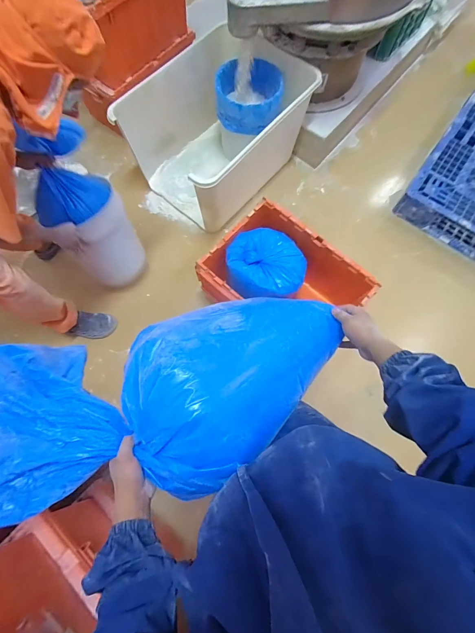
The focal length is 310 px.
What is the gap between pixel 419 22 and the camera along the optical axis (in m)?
1.810

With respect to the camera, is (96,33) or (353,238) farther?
(353,238)

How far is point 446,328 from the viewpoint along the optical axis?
208.4 cm

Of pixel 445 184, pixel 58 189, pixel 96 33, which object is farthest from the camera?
pixel 445 184

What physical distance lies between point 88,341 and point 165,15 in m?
1.663

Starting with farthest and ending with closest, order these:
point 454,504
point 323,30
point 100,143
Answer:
point 100,143
point 323,30
point 454,504

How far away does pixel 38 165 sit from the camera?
40.37 inches

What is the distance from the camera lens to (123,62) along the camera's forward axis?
146.8cm

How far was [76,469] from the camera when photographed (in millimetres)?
491

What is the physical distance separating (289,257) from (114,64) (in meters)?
1.246

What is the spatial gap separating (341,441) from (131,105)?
150.4 centimetres

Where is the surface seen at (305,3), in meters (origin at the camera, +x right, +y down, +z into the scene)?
(0.243, -1.125, 1.102)

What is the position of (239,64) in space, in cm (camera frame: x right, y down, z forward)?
(0.8, -112.2, 136.4)

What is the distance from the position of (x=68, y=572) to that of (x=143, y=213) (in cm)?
157.1

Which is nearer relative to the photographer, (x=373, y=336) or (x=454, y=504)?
(x=454, y=504)

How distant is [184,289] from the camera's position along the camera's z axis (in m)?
1.648

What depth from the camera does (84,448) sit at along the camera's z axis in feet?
1.602

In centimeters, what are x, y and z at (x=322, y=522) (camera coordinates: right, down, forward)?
(6.4, 15.4, 23.1)

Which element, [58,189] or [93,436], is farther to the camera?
[58,189]

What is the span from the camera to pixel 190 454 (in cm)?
44.7

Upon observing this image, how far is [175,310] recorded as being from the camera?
1627 millimetres

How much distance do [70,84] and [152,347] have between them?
2.084 feet

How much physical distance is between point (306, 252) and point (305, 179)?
666mm
